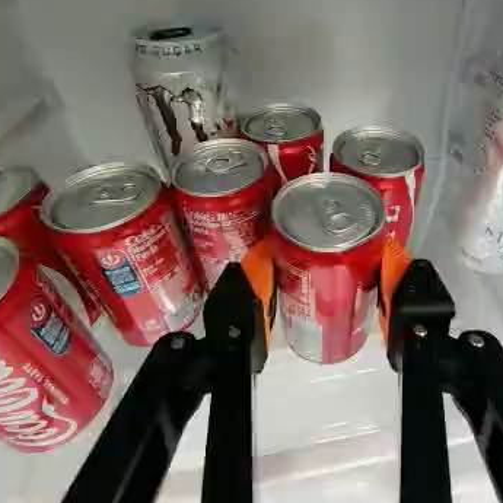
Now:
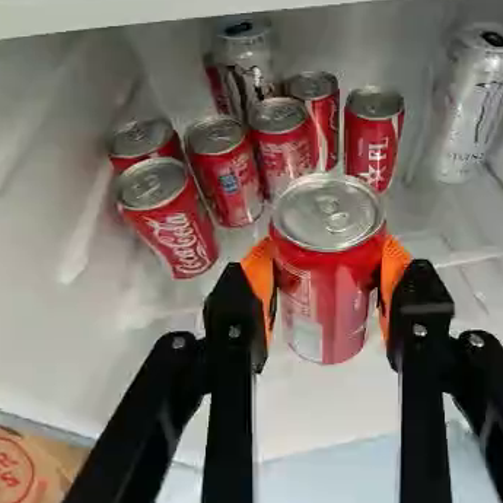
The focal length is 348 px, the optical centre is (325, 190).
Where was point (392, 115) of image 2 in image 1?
[406, 172]
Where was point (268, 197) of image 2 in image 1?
[206, 295]
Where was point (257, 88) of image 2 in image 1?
[195, 125]
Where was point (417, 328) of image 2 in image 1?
on the gripper
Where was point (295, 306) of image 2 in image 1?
moved
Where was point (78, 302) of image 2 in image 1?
out of view
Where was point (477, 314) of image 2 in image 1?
out of view
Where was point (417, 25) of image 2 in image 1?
[430, 57]
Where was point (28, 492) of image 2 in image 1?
out of view
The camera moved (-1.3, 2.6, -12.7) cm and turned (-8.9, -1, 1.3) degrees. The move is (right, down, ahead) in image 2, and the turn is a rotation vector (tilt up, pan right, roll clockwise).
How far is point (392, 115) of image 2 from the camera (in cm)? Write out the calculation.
In image 1: (406, 172)
Lens distortion: small
With the camera's turn undone = (406, 172) rotated by (8.9, 1, -1.3) degrees = (413, 115)
Parallax in x = 413 - 392 = 21 px
Pixels from centre = 413 - 325 = 88 px
Depth = (focal length × move right - pixels from centre × move ahead) / parallax = (348 × (-1.3) - 88 × (-12.7)) / 21 = (-452.4 - (-1117.6)) / 21 = 665.2 / 21 = 31.7 cm
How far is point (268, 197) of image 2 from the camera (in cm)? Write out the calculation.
In image 1: (206, 295)
Lens distortion: small
With the camera's turn undone = (206, 295) rotated by (8.9, 1, -1.3) degrees = (218, 240)
Parallax in x = 218 - 268 = -50 px
Pixels from centre = 218 - 325 = -107 px
Depth = (focal length × move right - pixels from centre × move ahead) / parallax = (348 × (-1.3) - (-107) × (-12.7)) / (-50) = (-452.4 - 1358.9) / (-50) = -1811.3 / (-50) = 36.2 cm
